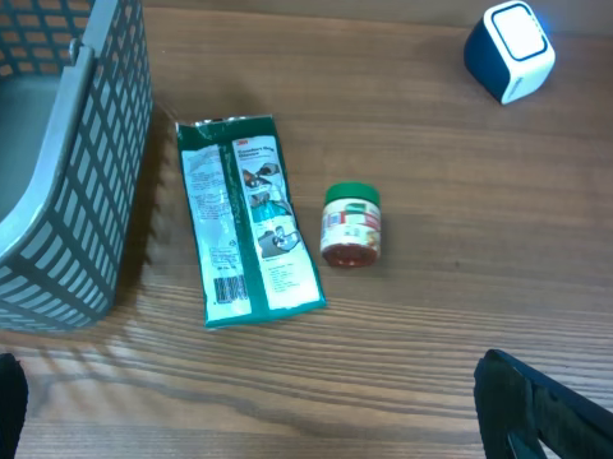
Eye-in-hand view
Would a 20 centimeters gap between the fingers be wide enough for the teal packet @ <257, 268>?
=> yes
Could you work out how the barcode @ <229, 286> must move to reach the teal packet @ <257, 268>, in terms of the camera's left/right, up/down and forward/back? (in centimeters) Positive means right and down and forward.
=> 3.2, -1.9, 1.2
